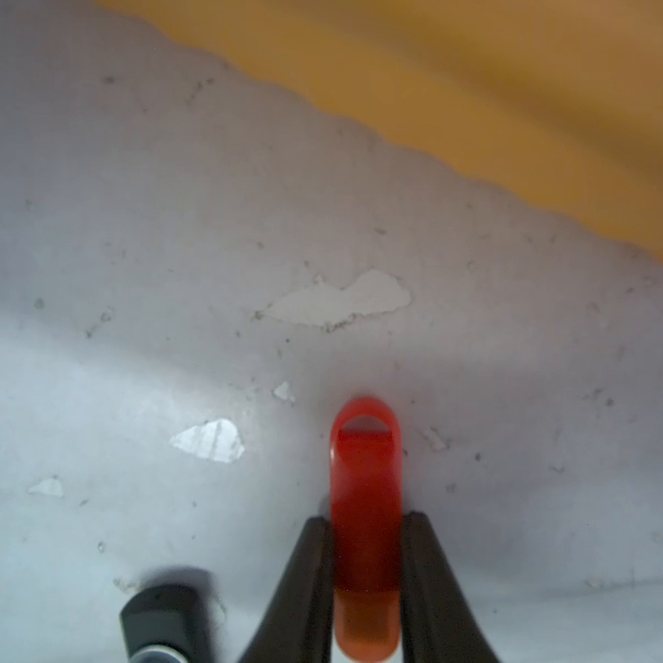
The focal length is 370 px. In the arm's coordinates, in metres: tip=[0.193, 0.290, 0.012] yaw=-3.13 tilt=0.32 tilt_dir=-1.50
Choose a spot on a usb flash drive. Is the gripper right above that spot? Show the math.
Usb flash drive: pixel (363, 505)
Going straight down, the gripper lands at: (366, 538)
Error right in the picture ≈ -0.001 m
Error up in the picture ≈ 0.014 m
Picture right, in the arm's axes = (cos(yaw), sin(yaw)) = (cos(-3.13), sin(-3.13)) = (-1.000, -0.012)
Picture up, in the arm's axes = (-sin(yaw), cos(yaw)) = (0.012, -1.000)
Move = error right × picture right + error up × picture up = -0.001 × (-1.000, -0.012) + 0.014 × (0.012, -1.000) = (0.001, -0.014) m
New position = tip + move = (0.193, 0.290) + (0.001, -0.014) = (0.194, 0.276) m
Length of the move = √(0.001² + (-0.014)²) = 0.014 m
Lined up (within 0.02 m)? 0.014 < 0.02, so yes
